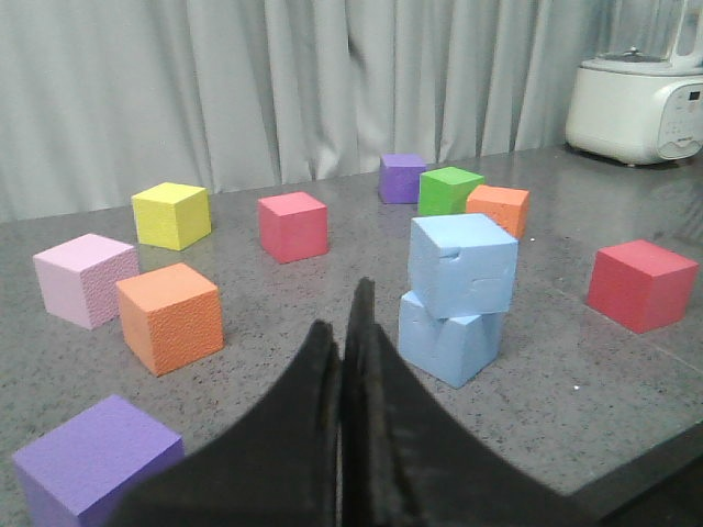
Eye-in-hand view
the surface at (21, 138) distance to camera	27.0 in
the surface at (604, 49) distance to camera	44.0 in
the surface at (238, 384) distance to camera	16.5 in
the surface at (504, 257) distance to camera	15.5 in
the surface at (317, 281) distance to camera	22.5 in
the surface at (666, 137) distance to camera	37.6 in
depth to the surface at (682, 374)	17.3 in
